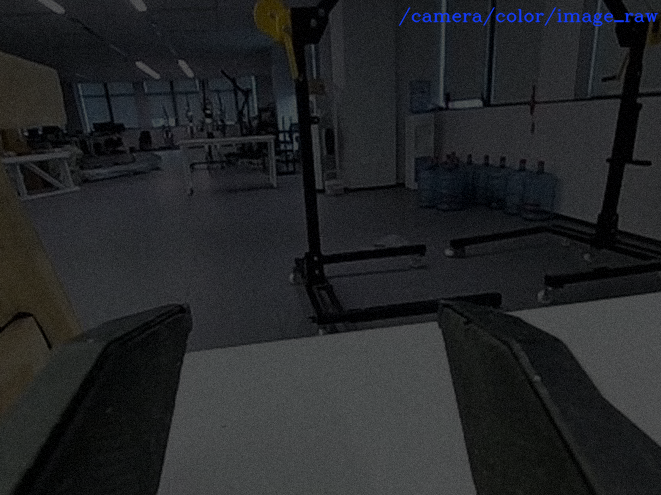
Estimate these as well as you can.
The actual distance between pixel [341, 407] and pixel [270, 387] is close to 6 centimetres.
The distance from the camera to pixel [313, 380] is 38 centimetres.
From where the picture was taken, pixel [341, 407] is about 34 centimetres away.
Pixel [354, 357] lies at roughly 41 centimetres from the camera.
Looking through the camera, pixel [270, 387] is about 37 centimetres away.
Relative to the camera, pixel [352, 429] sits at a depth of 32 centimetres.
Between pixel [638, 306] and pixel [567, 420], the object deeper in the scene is pixel [638, 306].
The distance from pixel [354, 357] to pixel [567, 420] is 36 centimetres.
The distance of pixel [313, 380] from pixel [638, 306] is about 33 centimetres.
